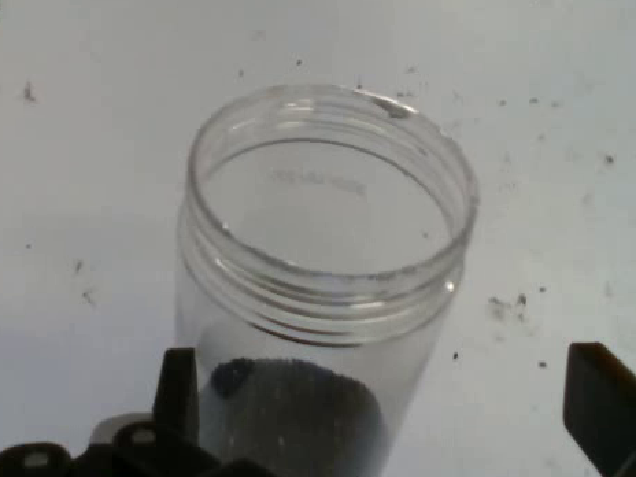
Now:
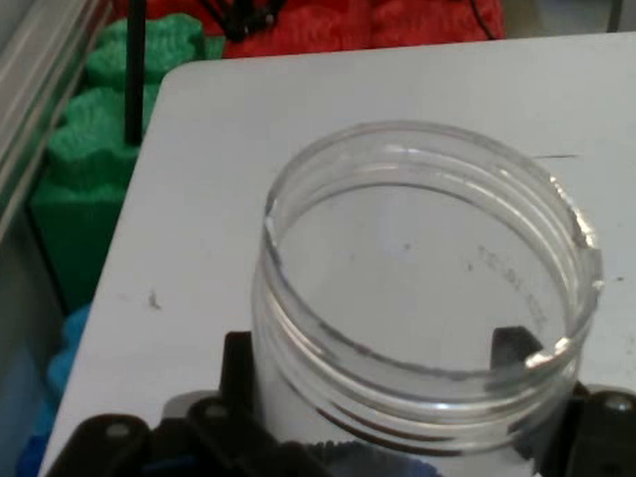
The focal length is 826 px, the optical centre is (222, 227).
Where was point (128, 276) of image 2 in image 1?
[2, 68]
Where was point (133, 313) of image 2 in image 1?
[6, 105]
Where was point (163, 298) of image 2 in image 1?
[40, 91]
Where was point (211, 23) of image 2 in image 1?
out of view
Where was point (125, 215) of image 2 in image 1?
[2, 7]
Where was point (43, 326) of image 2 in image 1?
out of view
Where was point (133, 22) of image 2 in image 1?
out of view
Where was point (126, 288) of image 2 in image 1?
out of view
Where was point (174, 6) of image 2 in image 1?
out of view
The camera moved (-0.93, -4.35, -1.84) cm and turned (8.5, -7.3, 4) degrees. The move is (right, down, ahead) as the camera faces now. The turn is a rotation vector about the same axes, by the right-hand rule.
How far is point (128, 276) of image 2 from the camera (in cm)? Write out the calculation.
Same point in image 1: (2, 68)
Lens distortion: small
Corrected for the turn = (2, 68) rotated by (-8.5, 7.3, -4) degrees = (108, 206)
Parallax in y = 206 - 276 = -70 px
Pixels from centre = 206 - 227 = -21 px
Depth = (focal length × move down - pixels from centre × move ahead) / parallax = (826 × (-4.35) - (-21) × (-1.84)) / (-70) = (-3593.1 - 38.64) / (-70) = -3631.74 / (-70) = 51.9 cm
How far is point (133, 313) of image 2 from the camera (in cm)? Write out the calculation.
Same point in image 1: (6, 105)
Lens distortion: small
Corrected for the turn = (6, 105) rotated by (-8.5, 7.3, -4) degrees = (114, 241)
Parallax in y = 241 - 313 = -72 px
Pixels from centre = 241 - 227 = 14 px
Depth = (focal length × move down - pixels from centre × move ahead) / parallax = (826 × (-4.35) - 14 × (-1.84)) / (-72) = (-3593.1 - (-25.76)) / (-72) = -3567.34 / (-72) = 49.5 cm
